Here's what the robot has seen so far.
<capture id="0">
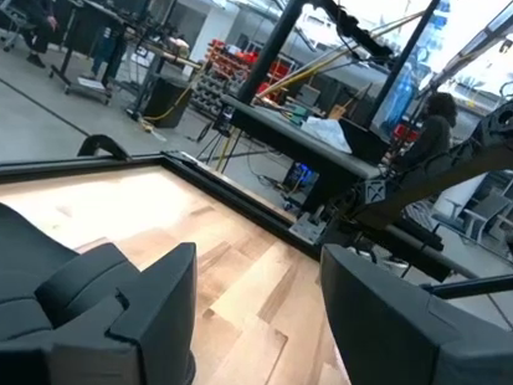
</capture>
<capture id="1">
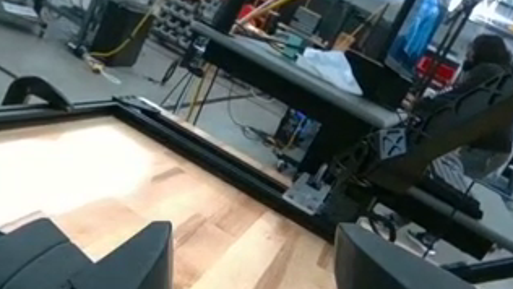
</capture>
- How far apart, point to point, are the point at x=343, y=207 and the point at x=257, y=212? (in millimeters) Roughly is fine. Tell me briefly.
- Close to 119 millimeters.
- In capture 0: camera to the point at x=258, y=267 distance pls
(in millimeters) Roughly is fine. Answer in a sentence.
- Its depth is about 601 millimeters.
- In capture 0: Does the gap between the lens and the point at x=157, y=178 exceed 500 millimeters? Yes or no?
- Yes.
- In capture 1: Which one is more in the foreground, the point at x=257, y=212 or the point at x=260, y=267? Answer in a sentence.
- That's the point at x=260, y=267.
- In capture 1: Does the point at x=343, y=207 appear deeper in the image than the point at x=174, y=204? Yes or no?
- Yes.
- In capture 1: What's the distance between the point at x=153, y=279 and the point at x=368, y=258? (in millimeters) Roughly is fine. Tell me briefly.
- 35 millimeters
